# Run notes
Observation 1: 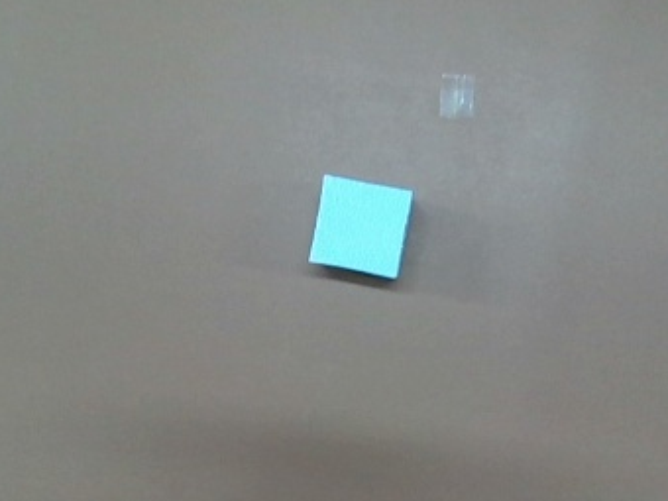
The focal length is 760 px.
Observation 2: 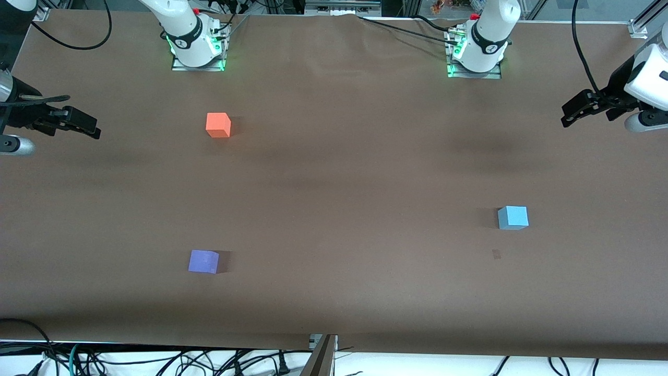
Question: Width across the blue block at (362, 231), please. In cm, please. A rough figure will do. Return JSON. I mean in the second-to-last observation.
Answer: {"result_cm": 6}

